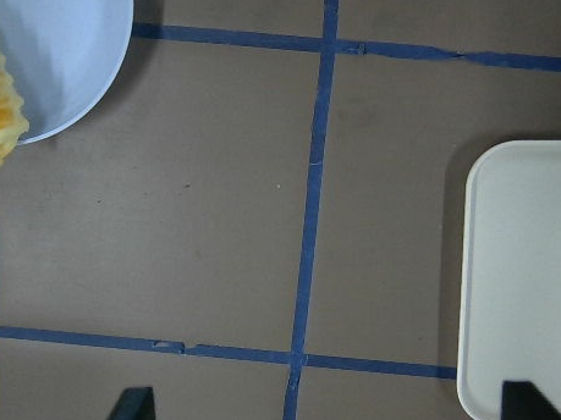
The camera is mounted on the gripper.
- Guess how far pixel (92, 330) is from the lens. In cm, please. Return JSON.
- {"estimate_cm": 43.7}
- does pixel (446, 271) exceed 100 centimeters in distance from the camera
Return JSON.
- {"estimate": false}
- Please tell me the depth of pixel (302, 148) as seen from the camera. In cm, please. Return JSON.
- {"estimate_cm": 40.4}
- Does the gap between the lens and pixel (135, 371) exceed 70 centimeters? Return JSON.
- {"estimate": false}
